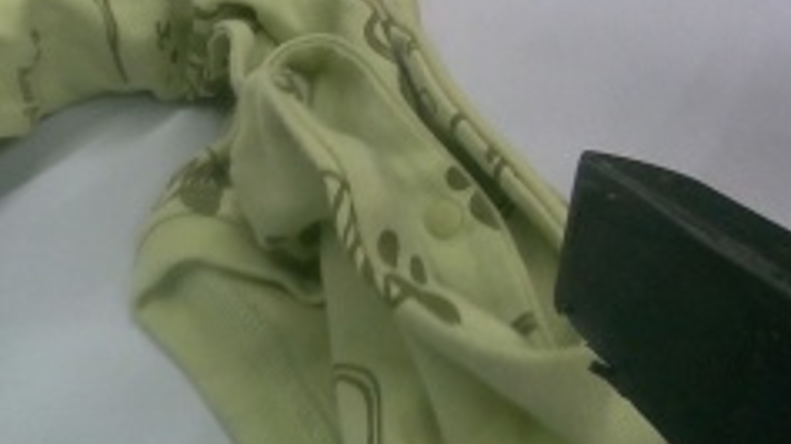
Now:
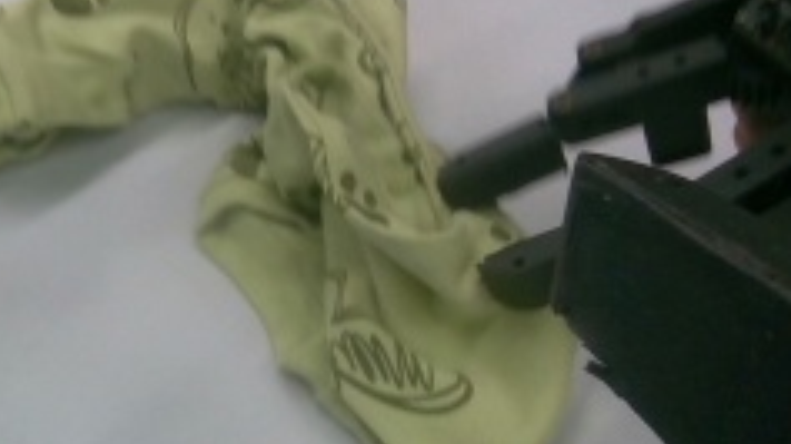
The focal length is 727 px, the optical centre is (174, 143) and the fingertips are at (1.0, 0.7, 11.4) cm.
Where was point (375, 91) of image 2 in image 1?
[396, 78]
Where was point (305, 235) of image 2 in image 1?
[294, 302]
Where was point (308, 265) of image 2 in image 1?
[301, 351]
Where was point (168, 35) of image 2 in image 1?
[83, 1]
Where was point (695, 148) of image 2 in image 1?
out of view
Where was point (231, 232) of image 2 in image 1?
[185, 299]
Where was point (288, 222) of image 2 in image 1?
[268, 281]
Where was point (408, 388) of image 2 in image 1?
out of view
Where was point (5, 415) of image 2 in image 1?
out of view
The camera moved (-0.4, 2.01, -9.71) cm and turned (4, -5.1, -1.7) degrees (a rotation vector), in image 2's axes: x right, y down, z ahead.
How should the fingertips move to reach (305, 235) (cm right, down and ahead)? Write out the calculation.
In image 1: (294, 302)
Lens distortion: small
Without the rotation = (294, 302) rotated by (-4, 5.1, 1.7) degrees = (359, 364)
Shift in y = 364 − 235 = 129 px
Pixels from centre = 364 − 143 = 221 px
Depth = (focal length × move down − pixels from centre × move ahead) ÷ shift = (727 × 2.01 − 221 × (-9.71)) ÷ 129 = (1461.27 − (-2145.91)) ÷ 129 = 3607.18 ÷ 129 = 28.0 cm
Right of the camera = (x − centre x) × depth ÷ focal length = (305 − 174) × 28.0 ÷ 727 = 5.0 cm
Down from the camera = (y − centre y) × depth ÷ focal length = (235 − 143) × 28.0 ÷ 727 = 3.5 cm
Offset = (right, down, depth) − fingertips = (5.0, 3.5, 28.0) − (1.0, 0.7, 11.4) = (4.0, 2.8, 16.6) cm
Between the fingers? no
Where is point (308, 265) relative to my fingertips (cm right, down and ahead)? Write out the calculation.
In image 1: (301, 351)
Lens distortion: small
Without the rotation = (301, 351) rotated by (-4, 5.1, 1.7) degrees = (365, 417)
Shift in y = 417 − 265 = 152 px
Pixels from centre = 417 − 143 = 274 px
Depth = (focal length × move down − pixels from centre × move ahead) ÷ shift = (727 × 2.01 − 274 × (-9.71)) ÷ 152 = (1461.27 − (-2660.54)) ÷ 152 = 4121.81 ÷ 152 = 27.1 cm
Right of the camera = (x − centre x) × depth ÷ focal length = (308 − 174) × 27.1 ÷ 727 = 5.0 cm
Down from the camera = (y − centre y) × depth ÷ focal length = (265 − 143) × 27.1 ÷ 727 = 4.5 cm
Offset = (right, down, depth) − fingertips = (5.0, 4.5, 27.1) − (1.0, 0.7, 11.4) = (4.0, 3.8, 15.7) cm
Between the fingers? no
